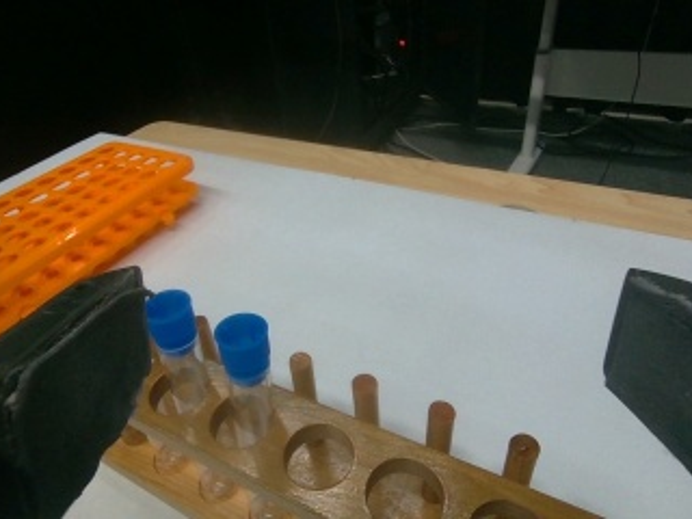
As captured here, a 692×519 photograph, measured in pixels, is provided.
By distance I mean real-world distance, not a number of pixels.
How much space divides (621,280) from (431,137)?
1742mm

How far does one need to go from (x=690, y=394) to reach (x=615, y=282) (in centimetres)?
28.3

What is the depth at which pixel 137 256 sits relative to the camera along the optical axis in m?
0.394

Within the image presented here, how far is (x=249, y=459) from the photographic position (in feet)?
0.494

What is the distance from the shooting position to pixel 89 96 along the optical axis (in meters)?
1.305

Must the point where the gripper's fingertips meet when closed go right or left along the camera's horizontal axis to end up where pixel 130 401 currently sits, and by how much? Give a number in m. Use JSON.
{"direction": "left", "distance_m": 0.040}

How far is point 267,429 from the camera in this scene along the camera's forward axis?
15.7 centimetres

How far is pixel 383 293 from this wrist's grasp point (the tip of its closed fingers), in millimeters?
223

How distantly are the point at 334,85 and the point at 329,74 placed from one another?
0.124 ft

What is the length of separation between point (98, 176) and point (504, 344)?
369 millimetres

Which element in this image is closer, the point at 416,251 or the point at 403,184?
the point at 416,251

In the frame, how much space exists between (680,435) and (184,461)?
0.213 m

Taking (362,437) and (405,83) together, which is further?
(405,83)

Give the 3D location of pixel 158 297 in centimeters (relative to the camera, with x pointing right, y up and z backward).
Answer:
(-6.3, -1.3, -15.7)

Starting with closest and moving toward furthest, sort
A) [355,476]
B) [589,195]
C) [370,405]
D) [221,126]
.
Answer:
[355,476]
[370,405]
[589,195]
[221,126]

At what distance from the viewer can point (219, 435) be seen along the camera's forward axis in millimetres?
164

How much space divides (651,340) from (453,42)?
72.39 inches

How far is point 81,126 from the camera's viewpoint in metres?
1.295

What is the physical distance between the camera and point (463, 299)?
322mm

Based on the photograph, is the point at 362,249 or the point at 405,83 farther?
the point at 405,83

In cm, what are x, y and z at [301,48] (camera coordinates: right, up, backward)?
(-14.1, 66.7, -147.6)

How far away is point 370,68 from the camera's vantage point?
180.5 cm

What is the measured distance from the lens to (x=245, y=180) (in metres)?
0.484

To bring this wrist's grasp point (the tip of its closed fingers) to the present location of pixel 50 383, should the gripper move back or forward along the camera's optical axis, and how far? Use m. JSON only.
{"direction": "back", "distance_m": 0.053}

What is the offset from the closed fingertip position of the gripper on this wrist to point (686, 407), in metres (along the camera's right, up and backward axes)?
(0.047, -0.016, 0.041)

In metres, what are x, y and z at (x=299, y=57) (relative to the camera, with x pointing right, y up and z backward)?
(-0.150, 0.649, -1.498)

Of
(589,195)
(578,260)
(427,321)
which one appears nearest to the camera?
(427,321)
